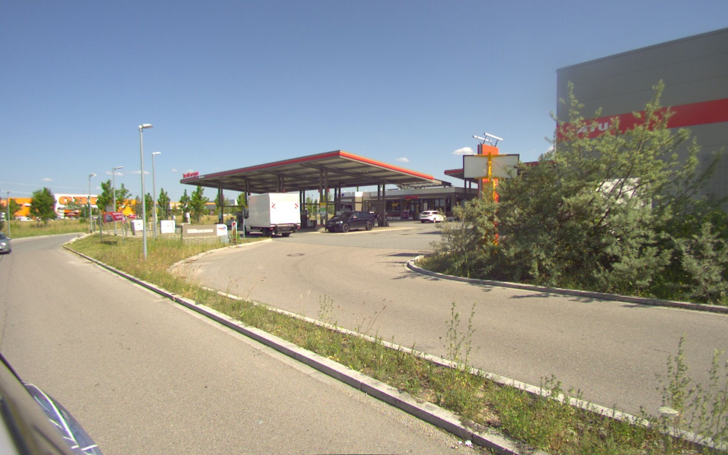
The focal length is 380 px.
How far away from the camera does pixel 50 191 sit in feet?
165

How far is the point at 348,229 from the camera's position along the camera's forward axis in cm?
3227

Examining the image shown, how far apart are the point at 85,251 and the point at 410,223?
118ft

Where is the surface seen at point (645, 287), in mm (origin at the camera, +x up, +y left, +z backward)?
(-997, -4768, -6281)

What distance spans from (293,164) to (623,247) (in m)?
28.7

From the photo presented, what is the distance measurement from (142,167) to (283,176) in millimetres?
25731

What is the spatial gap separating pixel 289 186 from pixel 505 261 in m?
43.2

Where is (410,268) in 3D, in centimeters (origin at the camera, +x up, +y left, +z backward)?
(-121, -151, -1111)

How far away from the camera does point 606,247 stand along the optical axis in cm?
776

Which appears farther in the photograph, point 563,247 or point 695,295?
point 563,247

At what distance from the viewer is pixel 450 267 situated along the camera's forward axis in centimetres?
989

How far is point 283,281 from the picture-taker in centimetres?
1021

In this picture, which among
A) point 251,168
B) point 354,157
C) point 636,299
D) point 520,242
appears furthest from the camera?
point 251,168

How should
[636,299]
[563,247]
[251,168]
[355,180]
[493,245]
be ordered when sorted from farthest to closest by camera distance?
[355,180]
[251,168]
[493,245]
[563,247]
[636,299]

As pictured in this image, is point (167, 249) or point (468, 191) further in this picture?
point (468, 191)

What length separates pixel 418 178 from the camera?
118 feet

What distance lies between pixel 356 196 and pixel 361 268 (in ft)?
164

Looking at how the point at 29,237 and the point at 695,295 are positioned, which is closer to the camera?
the point at 695,295

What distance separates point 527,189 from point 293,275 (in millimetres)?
6684

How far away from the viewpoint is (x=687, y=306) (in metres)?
5.51

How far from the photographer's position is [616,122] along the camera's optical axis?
667cm

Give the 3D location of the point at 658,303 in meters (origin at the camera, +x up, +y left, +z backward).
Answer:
(-1.14, -4.56, -5.75)

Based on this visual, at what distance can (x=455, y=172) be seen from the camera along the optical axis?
48319mm
